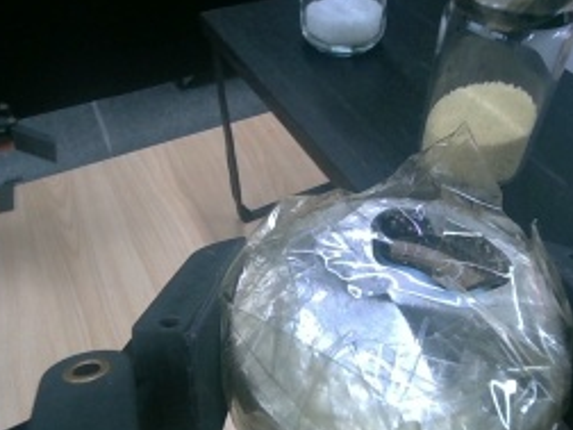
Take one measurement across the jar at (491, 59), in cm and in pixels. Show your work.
True span ≈ 5.8 cm
Opposite edges: (438, 43), (557, 79)
Span in pixels = √((557 − 438)² + (79 − 43)²) = 124 px
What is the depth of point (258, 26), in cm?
41.7
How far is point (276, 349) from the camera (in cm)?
7.2
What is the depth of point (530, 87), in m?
0.23
